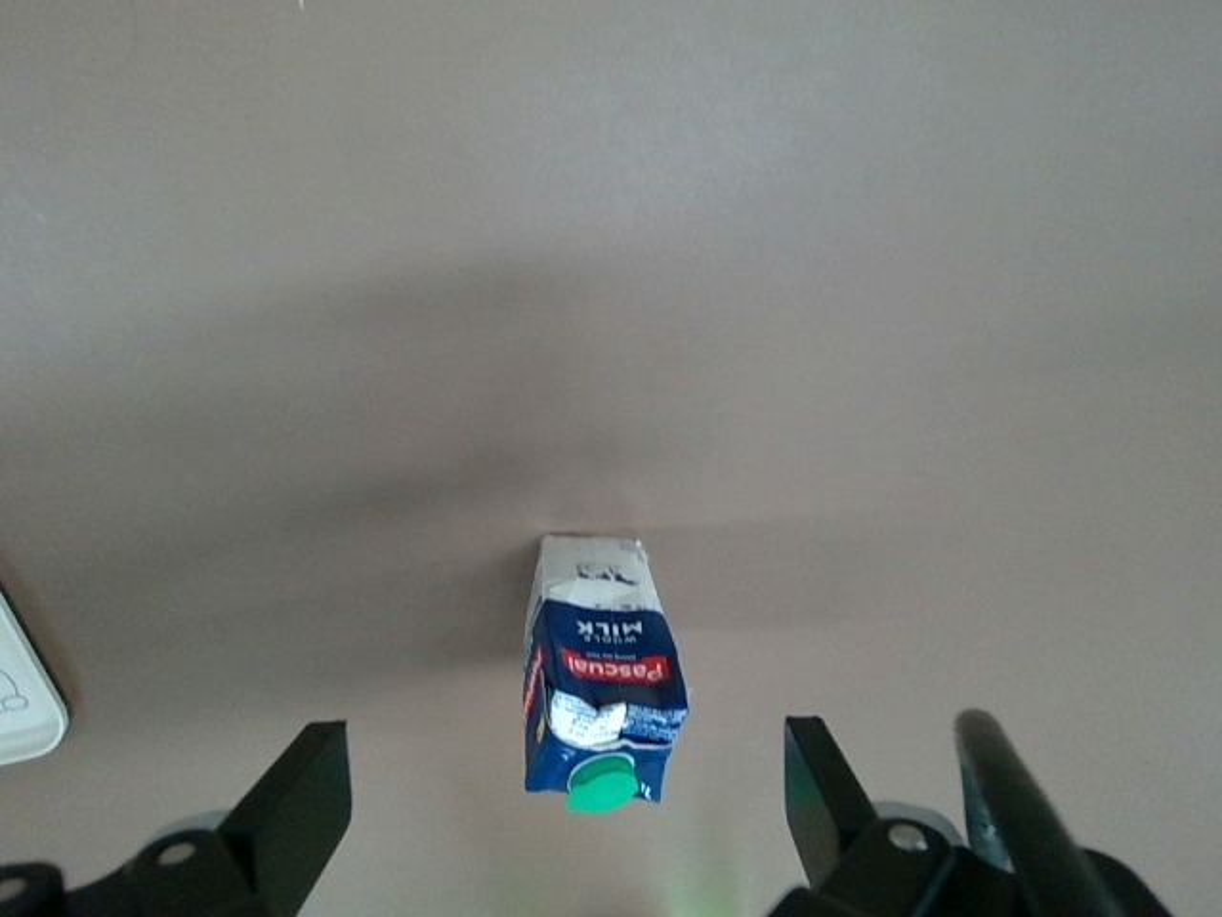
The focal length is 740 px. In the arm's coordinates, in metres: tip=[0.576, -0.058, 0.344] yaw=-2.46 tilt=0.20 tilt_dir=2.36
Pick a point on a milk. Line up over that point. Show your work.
Milk: pixel (602, 698)
Going straight down, the gripper lands at: (581, 391)
Gap right in the image ≈ 0.009 m
Gap up in the image ≈ -0.105 m
Image right, in the arm's axes = (cos(yaw), sin(yaw)) = (cos(-2.46), sin(-2.46)) = (-0.777, -0.630)
Image up, in the arm's axes = (-sin(yaw), cos(yaw)) = (0.630, -0.777)
Move = gap right × image right + gap up × image up = 0.009 × (-0.777, -0.630) + (-0.105) × (0.630, -0.777) = (-0.073, 0.076) m
Goal = tip + move = (0.576, -0.058) + (-0.073, 0.076) = (0.503, 0.018) m
Length of the move = √((-0.073)² + 0.076²) = 0.105 m
Lined up to begin with (within 0.02 m)? 0.105 ≥ 0.02, so no
